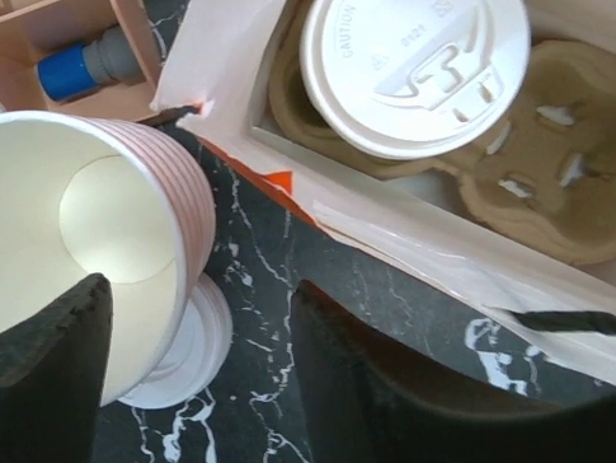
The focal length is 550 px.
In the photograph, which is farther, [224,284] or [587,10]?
[224,284]

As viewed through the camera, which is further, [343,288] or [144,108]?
[343,288]

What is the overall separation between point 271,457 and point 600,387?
0.213 metres

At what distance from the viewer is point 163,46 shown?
1.101 feet

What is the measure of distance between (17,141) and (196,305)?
0.181 meters

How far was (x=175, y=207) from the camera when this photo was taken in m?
0.148

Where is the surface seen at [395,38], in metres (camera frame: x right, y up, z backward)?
(0.034, 0.077, -0.226)

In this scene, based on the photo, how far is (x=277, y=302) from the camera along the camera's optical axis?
1.188ft

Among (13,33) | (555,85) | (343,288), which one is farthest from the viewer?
(343,288)

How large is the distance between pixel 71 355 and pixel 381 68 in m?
0.171

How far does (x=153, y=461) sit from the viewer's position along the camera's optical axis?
1.225 ft

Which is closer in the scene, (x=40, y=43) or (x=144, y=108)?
(x=40, y=43)

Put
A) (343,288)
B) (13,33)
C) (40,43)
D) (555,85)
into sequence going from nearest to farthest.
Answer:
1. (13,33)
2. (40,43)
3. (555,85)
4. (343,288)

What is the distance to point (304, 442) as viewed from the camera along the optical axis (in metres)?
0.377

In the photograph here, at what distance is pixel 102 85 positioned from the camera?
330mm

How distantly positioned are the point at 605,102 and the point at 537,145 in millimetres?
40

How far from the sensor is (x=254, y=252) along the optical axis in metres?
0.357

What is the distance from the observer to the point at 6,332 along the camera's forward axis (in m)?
0.094

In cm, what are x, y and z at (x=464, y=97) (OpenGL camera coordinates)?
(6.0, 5.3, -22.9)

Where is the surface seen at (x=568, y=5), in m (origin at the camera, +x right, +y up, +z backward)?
(0.114, 0.101, -0.267)

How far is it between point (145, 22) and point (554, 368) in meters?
0.333

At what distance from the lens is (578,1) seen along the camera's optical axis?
0.856ft

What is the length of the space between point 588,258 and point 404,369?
27.2 cm
